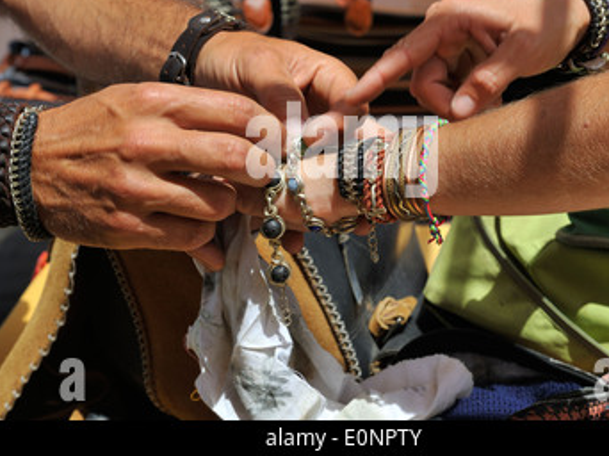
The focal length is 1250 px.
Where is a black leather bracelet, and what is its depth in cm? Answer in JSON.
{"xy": [25, 175], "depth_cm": 63.3}
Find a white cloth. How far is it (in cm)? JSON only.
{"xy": [294, 357], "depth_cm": 66.4}
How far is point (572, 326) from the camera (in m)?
0.661
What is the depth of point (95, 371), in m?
0.802
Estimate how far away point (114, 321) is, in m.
0.761
